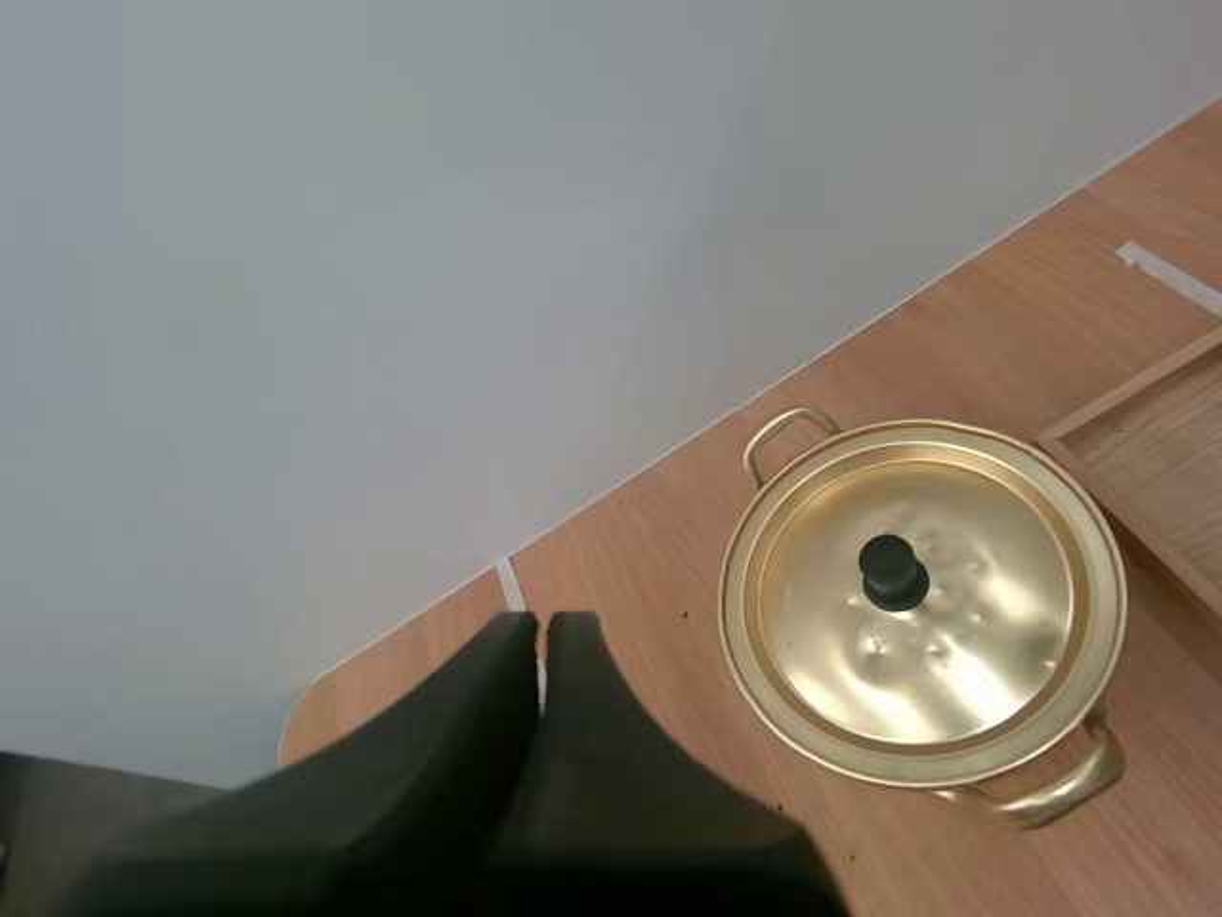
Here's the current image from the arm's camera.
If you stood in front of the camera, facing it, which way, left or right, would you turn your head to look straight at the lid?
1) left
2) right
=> 1) left
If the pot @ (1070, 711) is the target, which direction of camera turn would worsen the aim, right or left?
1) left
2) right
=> 1) left
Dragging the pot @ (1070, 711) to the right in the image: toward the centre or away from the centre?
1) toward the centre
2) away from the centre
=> 2) away from the centre
